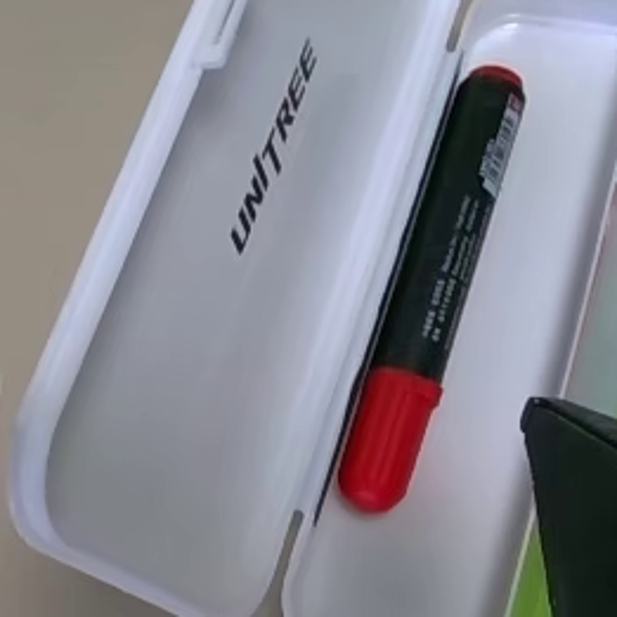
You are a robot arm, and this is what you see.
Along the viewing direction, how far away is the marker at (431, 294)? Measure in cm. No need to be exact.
23 centimeters
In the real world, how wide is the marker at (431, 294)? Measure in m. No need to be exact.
0.02 meters
